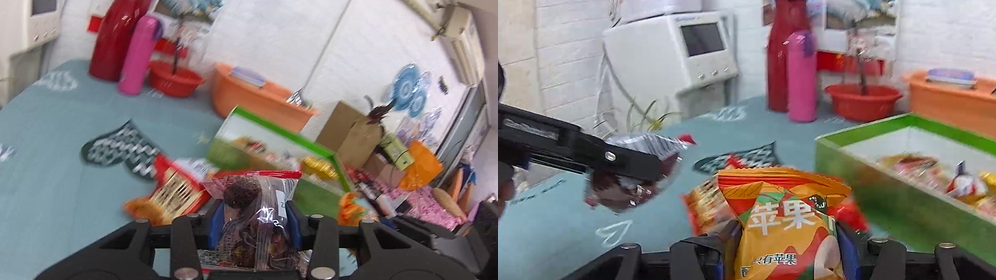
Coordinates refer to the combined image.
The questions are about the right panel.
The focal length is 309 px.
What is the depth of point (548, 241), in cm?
28.1
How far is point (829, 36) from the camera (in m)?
0.767
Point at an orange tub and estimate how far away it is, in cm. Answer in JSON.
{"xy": [981, 108], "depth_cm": 43.5}
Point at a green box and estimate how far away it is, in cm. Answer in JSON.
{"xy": [923, 213], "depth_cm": 26.0}
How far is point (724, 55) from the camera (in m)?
0.901
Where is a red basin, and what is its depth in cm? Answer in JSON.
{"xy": [863, 102], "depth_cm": 63.5}
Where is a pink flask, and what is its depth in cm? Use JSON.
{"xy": [801, 76], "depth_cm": 64.0}
